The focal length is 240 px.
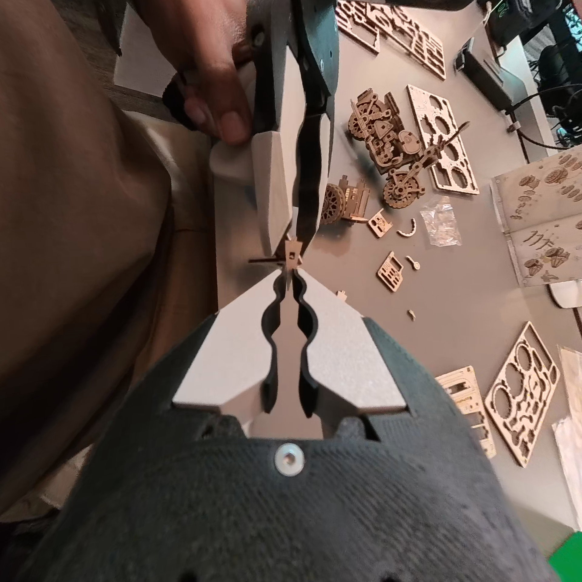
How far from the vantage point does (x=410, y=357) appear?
7.8 centimetres

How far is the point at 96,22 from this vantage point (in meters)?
0.920

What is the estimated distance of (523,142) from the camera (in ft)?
1.579

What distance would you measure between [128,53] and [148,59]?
0.176ft

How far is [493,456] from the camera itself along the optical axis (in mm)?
259

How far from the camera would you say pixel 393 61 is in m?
0.348

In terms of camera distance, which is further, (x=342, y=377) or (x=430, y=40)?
(x=430, y=40)

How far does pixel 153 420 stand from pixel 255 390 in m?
0.026

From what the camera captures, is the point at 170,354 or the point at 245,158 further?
the point at 245,158

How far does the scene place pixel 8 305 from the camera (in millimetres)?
93

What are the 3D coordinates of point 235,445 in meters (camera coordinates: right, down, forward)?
(-0.012, 0.033, 0.052)

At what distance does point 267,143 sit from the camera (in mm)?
123

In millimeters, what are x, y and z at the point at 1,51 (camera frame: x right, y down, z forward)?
(-113, -93, 95)

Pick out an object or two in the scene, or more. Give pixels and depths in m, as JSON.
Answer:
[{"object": "small wooden peg", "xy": [292, 253], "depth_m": 0.155}]

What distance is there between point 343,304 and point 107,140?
0.152 m

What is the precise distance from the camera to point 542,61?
5.033 feet

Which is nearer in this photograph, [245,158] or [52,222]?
[52,222]

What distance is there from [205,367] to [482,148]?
54.1 cm
